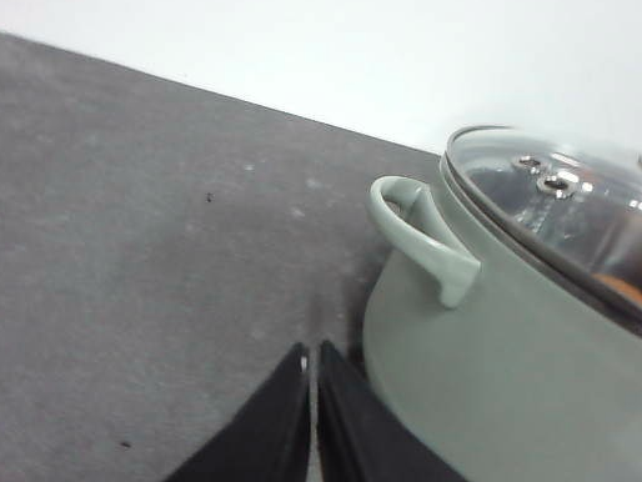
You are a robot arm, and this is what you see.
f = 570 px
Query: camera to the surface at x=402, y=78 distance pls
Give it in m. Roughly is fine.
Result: Its depth is about 0.72 m.
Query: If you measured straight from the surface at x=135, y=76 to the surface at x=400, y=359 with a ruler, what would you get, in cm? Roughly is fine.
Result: Straight line: 55 cm.
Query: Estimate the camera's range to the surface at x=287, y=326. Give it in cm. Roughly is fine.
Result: The camera is 36 cm from the surface at x=287, y=326.
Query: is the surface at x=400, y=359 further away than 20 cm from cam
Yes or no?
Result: yes
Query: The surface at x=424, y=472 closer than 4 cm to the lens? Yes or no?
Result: no
